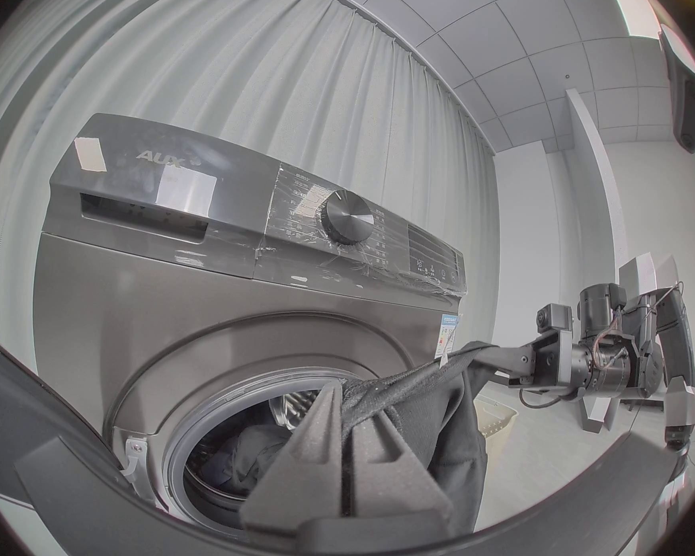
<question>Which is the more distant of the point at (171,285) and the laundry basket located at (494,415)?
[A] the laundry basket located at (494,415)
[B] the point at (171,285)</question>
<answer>A</answer>
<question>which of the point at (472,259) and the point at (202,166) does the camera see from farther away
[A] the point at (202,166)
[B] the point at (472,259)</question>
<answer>B</answer>
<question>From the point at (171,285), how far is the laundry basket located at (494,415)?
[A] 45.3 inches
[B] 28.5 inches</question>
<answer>A</answer>
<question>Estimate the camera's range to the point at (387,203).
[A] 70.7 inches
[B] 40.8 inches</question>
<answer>B</answer>
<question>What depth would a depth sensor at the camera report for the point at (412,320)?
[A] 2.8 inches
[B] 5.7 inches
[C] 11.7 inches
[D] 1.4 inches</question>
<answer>C</answer>
